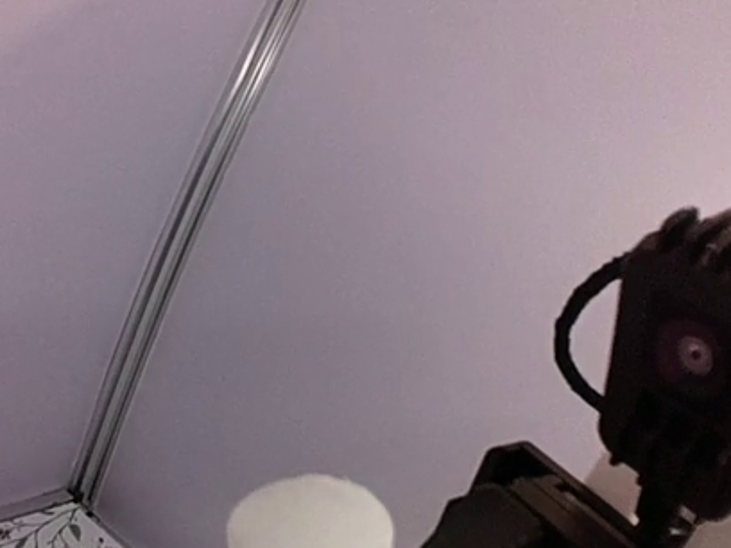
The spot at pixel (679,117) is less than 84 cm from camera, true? yes
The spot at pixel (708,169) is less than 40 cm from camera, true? no
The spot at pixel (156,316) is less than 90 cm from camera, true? yes
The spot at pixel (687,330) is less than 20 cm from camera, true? yes
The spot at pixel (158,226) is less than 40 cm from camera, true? no
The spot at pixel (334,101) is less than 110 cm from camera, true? yes
